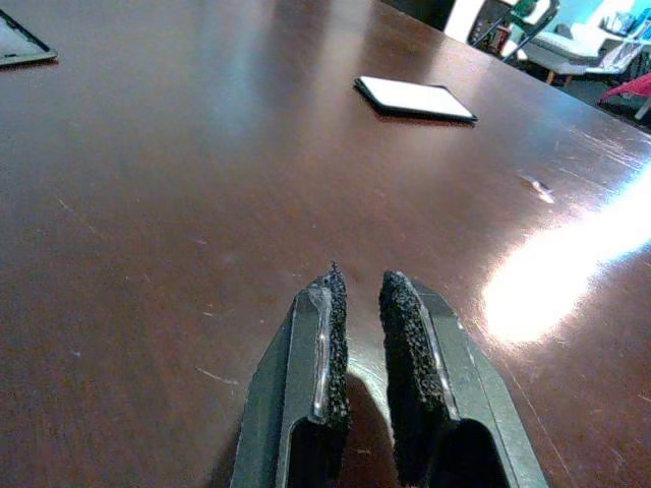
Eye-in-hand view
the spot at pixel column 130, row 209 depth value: 156mm
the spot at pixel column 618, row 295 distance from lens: 195mm
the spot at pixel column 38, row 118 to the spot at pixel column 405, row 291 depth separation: 92mm
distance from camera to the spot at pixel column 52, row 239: 136mm
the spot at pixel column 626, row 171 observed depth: 344mm
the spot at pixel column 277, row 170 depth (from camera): 203mm
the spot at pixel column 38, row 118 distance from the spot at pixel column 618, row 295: 283mm
